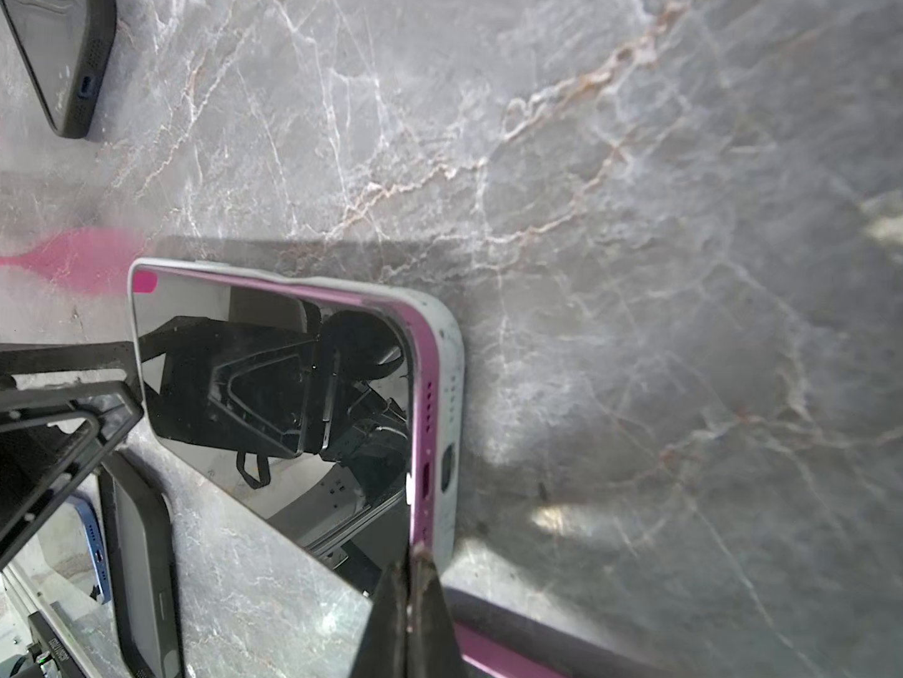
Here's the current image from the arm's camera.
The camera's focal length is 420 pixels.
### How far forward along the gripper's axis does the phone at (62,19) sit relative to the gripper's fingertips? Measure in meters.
0.154m in the pointing direction.

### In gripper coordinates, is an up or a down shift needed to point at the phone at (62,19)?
The gripper should go up.

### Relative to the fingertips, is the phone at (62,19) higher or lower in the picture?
The phone at (62,19) is higher in the picture.

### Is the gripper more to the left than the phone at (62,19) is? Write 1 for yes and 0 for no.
0

